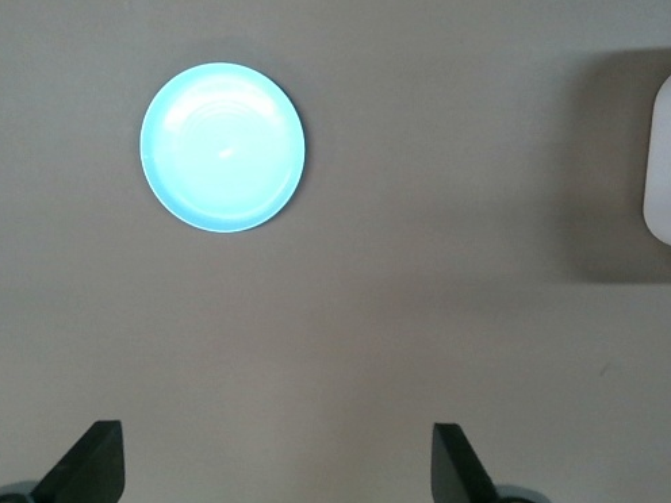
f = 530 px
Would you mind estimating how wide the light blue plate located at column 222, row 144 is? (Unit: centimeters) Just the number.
18.3

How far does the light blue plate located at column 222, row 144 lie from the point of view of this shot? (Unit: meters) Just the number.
0.593

